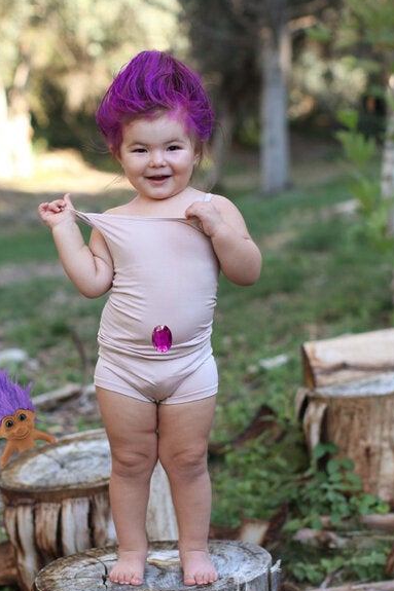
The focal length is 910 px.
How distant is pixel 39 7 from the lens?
19524 millimetres

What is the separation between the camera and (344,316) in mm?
6675

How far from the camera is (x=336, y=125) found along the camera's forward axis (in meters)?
25.0

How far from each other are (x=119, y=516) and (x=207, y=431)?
343mm

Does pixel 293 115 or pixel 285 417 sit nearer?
pixel 285 417

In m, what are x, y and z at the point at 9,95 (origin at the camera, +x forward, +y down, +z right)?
(23.63, -5.18, -4.84)

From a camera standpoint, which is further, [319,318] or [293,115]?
[293,115]

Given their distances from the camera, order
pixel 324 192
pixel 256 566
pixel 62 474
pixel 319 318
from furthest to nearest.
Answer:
pixel 324 192, pixel 319 318, pixel 62 474, pixel 256 566

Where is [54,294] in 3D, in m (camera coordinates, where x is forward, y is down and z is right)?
(9.09, -0.01, -1.43)

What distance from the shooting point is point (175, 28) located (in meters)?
20.2

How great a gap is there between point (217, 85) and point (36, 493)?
1552 centimetres

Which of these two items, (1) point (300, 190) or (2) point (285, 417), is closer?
(2) point (285, 417)

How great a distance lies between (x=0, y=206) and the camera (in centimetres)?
1840

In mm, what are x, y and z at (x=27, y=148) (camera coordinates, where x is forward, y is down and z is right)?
(23683, -3810, -4403)

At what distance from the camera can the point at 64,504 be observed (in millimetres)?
2971

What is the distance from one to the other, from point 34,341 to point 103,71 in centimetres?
1759

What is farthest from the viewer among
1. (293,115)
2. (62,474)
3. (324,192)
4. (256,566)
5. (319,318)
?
(293,115)

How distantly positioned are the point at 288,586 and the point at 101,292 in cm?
113

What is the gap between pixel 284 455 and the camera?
4.12 metres

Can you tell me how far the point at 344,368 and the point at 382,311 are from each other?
2.72 meters

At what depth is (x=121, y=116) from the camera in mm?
2394

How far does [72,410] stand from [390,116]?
288cm

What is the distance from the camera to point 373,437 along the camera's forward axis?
143 inches
